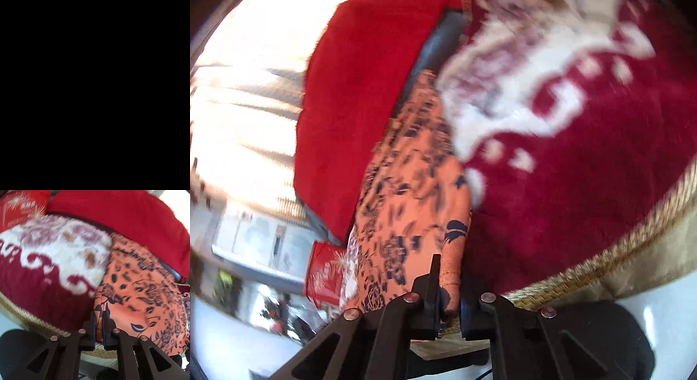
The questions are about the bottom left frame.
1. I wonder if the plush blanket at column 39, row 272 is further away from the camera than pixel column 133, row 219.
no
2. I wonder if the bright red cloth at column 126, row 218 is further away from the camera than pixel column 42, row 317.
yes
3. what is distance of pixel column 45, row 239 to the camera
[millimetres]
185 mm
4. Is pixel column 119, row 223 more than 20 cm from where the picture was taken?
yes
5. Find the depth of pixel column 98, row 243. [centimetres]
28.6 cm
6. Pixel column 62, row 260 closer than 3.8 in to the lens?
no
